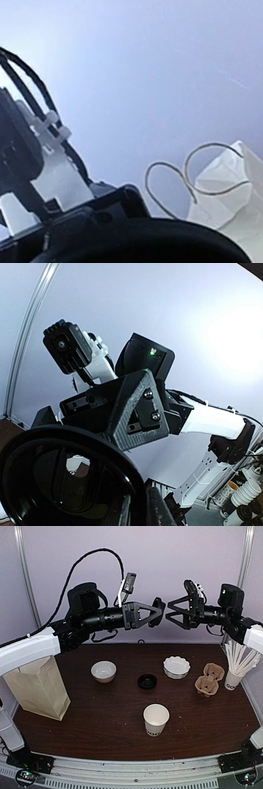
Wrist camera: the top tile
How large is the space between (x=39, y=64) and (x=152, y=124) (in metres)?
0.24

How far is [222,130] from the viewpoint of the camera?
2.553 feet

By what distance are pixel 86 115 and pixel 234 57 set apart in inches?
11.80

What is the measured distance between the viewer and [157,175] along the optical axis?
31.61 inches

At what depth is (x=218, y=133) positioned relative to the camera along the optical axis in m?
0.78

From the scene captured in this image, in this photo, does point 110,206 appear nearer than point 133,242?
No

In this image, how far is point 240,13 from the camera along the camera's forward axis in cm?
73.1

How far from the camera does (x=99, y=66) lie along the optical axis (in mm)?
768

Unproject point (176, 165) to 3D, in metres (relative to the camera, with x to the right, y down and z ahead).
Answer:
(0.087, 0.066, 0.797)

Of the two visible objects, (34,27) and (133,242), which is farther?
(34,27)

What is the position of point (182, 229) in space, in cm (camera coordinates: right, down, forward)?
(1.4, 2.7, 11.0)

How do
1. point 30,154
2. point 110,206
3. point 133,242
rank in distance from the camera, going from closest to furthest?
1. point 133,242
2. point 30,154
3. point 110,206

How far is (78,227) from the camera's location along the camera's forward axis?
17.8 centimetres

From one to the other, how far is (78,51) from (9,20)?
0.15 m

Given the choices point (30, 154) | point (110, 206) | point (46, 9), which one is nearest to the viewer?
point (30, 154)

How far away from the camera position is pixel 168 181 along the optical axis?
0.80 metres

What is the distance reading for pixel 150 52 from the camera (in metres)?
0.76

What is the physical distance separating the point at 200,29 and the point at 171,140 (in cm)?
21.6

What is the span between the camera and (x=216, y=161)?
645mm

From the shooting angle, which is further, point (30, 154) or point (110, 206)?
point (110, 206)

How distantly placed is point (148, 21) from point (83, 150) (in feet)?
0.91

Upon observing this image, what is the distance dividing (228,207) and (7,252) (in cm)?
37.2

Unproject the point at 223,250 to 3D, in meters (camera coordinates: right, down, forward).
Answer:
(0.026, 0.034, 0.111)
